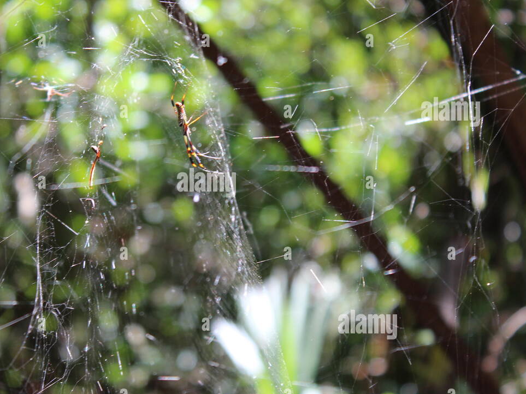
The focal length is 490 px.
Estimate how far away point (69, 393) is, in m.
0.376
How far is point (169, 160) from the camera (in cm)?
40.1
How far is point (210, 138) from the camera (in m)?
0.392
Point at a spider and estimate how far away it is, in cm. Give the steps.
Pixel: (188, 132)
Opposite edges: (175, 82), (203, 169)
Span in pixels = √((203 − 175)² + (169 − 82)²) = 91 px
True span ≈ 7.4 cm
Depth = focal length × true span / span in pixels = 490 × 7.4 / 91 = 39.8 cm
